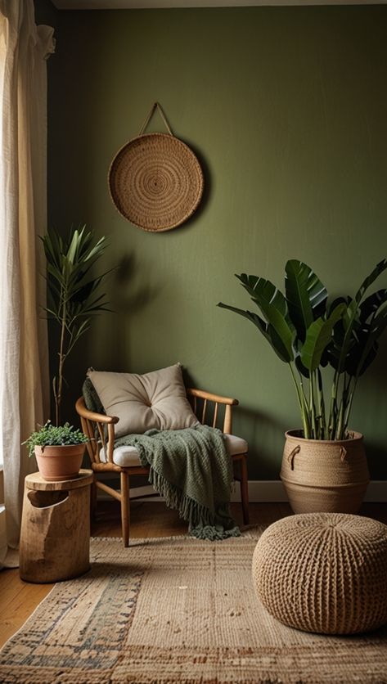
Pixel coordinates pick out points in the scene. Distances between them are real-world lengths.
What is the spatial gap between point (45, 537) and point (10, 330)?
969mm

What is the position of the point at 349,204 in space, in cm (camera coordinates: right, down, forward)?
(94, -83, 389)

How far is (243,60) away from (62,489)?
277cm

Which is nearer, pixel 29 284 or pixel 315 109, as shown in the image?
pixel 29 284

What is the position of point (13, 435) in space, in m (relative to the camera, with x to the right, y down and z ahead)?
(-0.83, 0.43, 2.98)

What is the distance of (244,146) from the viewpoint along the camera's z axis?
3.91 metres

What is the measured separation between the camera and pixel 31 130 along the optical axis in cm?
347

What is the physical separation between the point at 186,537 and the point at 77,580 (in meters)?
0.71

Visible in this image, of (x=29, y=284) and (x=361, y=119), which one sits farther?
(x=361, y=119)

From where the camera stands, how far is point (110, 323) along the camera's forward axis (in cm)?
392

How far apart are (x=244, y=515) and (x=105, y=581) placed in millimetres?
1013

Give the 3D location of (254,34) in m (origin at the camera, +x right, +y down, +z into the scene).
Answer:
(0.37, -1.86, 3.91)

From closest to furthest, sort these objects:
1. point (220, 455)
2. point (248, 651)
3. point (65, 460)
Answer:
point (248, 651), point (65, 460), point (220, 455)

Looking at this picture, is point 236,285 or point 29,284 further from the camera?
point 236,285

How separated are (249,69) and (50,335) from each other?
6.58 ft

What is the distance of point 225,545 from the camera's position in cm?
307

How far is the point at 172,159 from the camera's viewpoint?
12.7 feet

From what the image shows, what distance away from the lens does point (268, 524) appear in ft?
11.1

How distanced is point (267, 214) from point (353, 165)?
23.4 inches

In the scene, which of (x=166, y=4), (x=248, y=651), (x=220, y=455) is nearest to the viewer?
(x=248, y=651)

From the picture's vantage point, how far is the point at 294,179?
3904 mm

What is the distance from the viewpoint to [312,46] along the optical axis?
153 inches

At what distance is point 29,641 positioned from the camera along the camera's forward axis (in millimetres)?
2088
